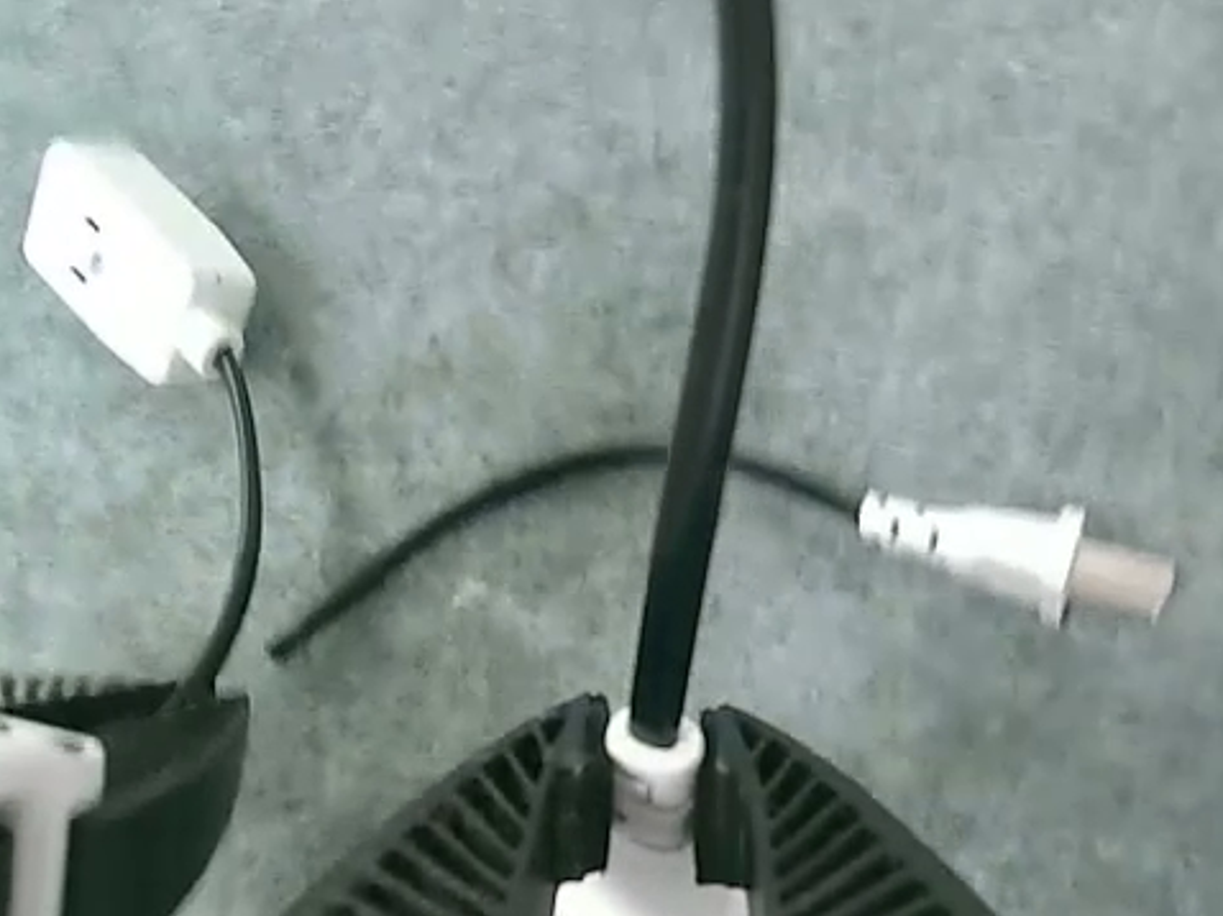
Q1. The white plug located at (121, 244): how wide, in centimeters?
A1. 3.2 cm.

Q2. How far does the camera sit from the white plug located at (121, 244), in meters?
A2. 0.231 m.

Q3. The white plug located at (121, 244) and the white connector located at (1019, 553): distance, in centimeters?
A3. 18.5 cm.

